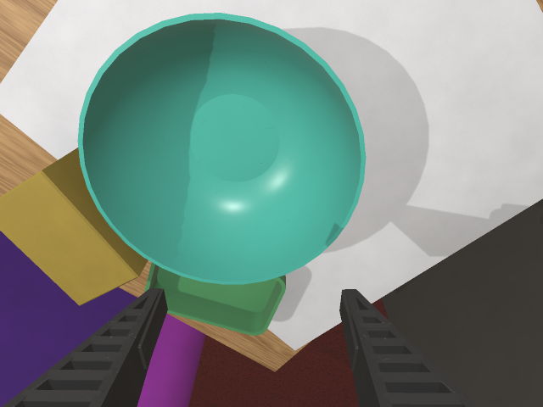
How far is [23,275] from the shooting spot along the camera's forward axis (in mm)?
646

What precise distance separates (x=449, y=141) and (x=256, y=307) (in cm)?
24.1

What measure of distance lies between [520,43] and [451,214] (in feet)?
0.467

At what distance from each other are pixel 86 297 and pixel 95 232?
60 millimetres

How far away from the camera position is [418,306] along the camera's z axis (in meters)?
0.722

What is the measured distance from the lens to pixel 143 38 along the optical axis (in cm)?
20.1

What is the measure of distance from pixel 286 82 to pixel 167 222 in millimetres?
143

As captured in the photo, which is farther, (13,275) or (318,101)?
(13,275)

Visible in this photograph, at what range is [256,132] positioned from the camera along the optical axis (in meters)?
0.291

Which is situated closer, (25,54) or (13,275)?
(25,54)

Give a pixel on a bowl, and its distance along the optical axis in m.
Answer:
[221,148], 0.298 m

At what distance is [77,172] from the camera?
0.254 m

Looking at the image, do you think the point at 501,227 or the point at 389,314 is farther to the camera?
the point at 389,314

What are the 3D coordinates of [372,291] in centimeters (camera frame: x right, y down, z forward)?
(10.3, 8.9, 36.8)

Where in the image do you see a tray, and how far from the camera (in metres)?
(220, 300), 0.374 metres

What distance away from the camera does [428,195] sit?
12.49 inches

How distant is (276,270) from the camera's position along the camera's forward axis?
10.73 inches

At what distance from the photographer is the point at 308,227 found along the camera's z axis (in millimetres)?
281

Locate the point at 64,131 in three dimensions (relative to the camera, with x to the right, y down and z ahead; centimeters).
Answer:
(-17.1, -5.9, 29.9)

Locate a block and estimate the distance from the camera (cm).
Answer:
(68,232), 24.5 cm
